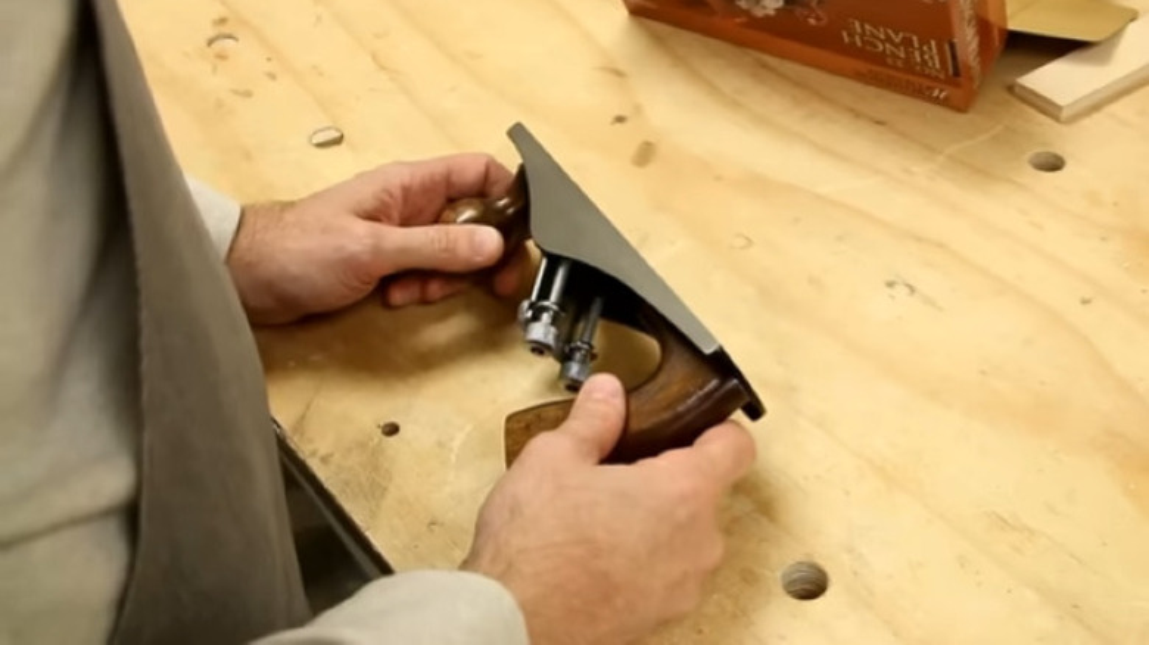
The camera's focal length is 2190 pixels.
nearest pick (the spot at <53, 221>, the spot at <663, 118>): spot at <53, 221>
nearest pick (the spot at <149, 418>, the bench plane at <594, 298>): spot at <149, 418>
camera depth of the spot at <355, 202> (m): 1.3
Distance (the bench plane at <594, 298>, the spot at <149, 418>) (m): 0.3
spatial distance the spot at <53, 221> to the spot at <355, 202> (m): 0.3
